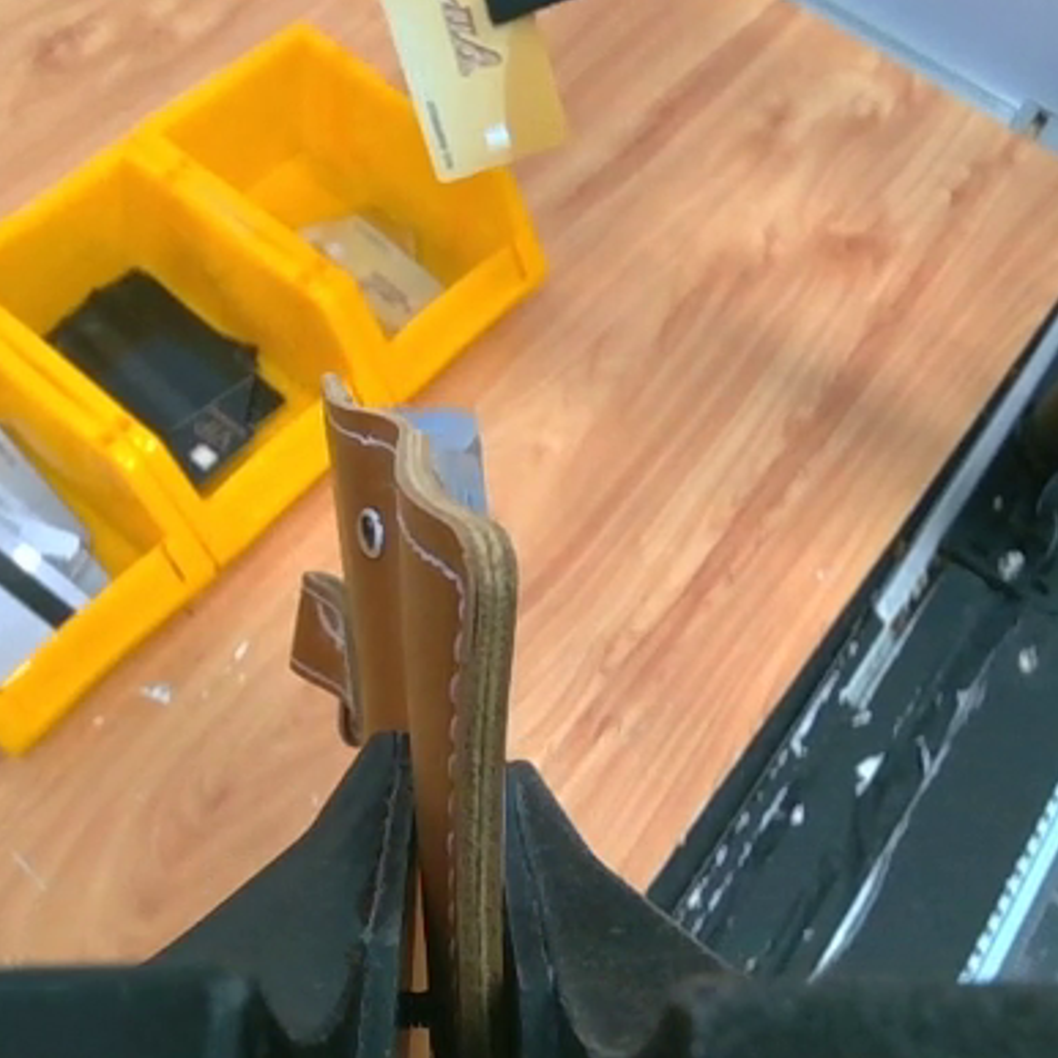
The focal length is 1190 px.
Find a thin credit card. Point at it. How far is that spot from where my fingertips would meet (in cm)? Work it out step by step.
Where the fingertips would meet: pixel (466, 774), depth ≈ 14.9 cm
Thin credit card: pixel (479, 75), depth ≈ 45.3 cm
Forward = object depth − fingertip depth = 45.3 − 14.9 = 30.4 cm
Right of the fingertips ≈ 0.4 cm
Down from the fingertips ≈ -23.1 cm
Total distance = √(forward² + right² + down²) = √(30.4² + 0.4² + (-23.1)²) = 38.2 cm
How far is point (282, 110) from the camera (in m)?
0.637
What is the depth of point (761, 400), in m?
0.638
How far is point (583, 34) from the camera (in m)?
0.745
